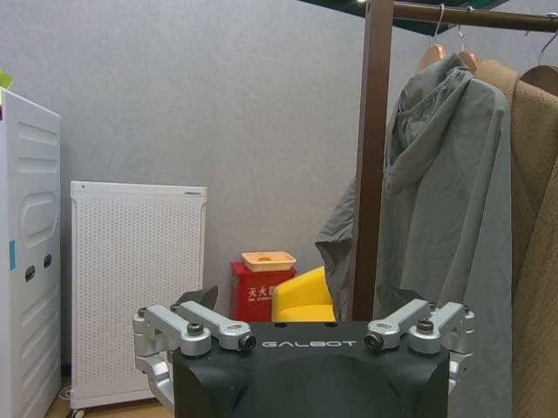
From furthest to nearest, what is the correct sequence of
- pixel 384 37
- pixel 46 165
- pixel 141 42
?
pixel 141 42 > pixel 46 165 > pixel 384 37

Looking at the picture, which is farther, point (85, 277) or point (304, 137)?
point (304, 137)

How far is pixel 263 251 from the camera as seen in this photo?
6.932ft

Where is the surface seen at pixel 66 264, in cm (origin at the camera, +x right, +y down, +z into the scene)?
(-103.7, 23.8, 164.4)

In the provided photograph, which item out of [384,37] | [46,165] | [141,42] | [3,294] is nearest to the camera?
[384,37]

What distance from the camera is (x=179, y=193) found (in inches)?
60.91

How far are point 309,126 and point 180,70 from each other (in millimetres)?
810

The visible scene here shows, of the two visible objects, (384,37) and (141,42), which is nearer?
(384,37)

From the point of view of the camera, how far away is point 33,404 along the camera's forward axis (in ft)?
4.53

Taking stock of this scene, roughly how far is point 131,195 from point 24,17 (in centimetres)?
99.7

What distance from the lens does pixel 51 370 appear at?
155.6 centimetres

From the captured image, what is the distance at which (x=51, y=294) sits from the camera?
4.990 ft

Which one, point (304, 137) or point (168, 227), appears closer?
point (168, 227)

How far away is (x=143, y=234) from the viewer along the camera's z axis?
1.51 m

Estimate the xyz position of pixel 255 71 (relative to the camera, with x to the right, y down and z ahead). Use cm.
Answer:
(-15.5, -82.4, 197.4)

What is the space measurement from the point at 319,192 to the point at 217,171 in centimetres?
65.8

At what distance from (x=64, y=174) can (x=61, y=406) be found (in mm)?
1105

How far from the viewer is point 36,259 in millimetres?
1346

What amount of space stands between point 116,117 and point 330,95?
4.072 ft

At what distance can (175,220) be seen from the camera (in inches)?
60.99

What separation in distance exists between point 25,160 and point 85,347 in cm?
81.9

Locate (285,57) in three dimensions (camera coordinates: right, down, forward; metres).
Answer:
(0.021, -0.933, 2.024)

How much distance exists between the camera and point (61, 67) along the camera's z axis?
1.65m
